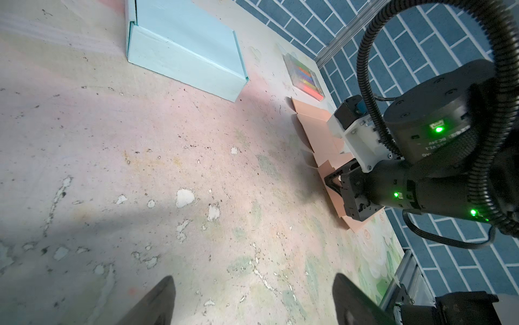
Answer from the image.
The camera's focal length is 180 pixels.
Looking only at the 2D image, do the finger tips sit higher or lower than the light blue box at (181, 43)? lower
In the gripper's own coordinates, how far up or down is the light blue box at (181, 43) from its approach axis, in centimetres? 12.3 cm up
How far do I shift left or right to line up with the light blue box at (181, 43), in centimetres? 8.1 cm left
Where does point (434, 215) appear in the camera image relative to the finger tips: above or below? above
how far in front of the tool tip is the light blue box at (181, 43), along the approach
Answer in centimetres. 19.8 cm
